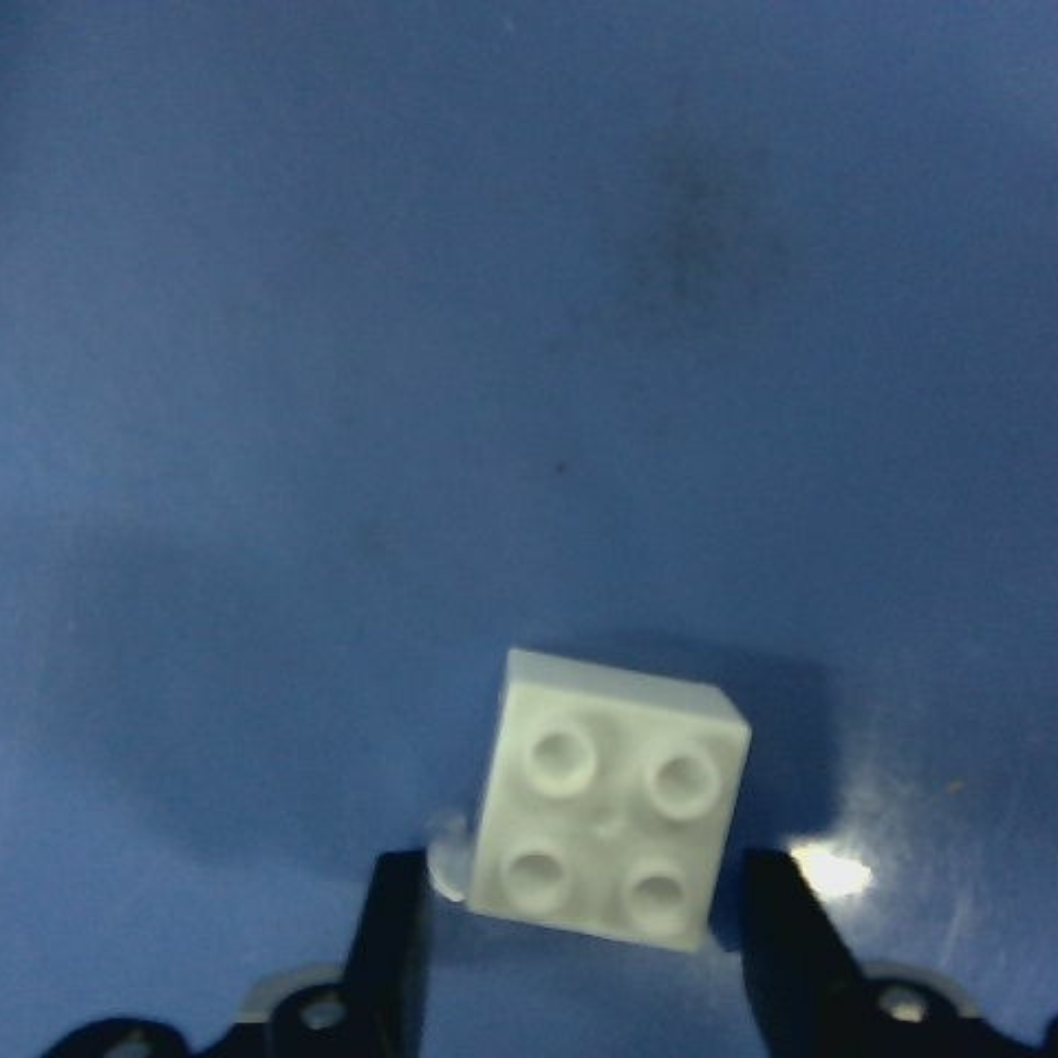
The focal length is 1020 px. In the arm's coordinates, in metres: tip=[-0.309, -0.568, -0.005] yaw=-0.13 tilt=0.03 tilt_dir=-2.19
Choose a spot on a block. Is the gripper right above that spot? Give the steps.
Block: at (613, 770)
Where the gripper would land: (593, 898)
Error right in the picture ≈ 0.001 m
Error up in the picture ≈ 0.029 m
Picture right, in the arm's axes = (cos(yaw), sin(yaw)) = (cos(-0.13), sin(-0.13)) = (0.992, -0.130)
Picture up, in the arm's axes = (-sin(yaw), cos(yaw)) = (0.130, 0.992)
Move = error right * picture right + error up * picture up = 0.001 * (0.992, -0.130) + 0.029 * (0.130, 0.992) = (0.005, 0.029) m
Target = tip + move = (-0.309, -0.568) + (0.005, 0.029) = (-0.304, -0.539) m
Distance to move = sqrt(0.005^2 + 0.029^2) = 0.029 m
Lined up (within 0.02 m)? 0.029 >= 0.02, so no
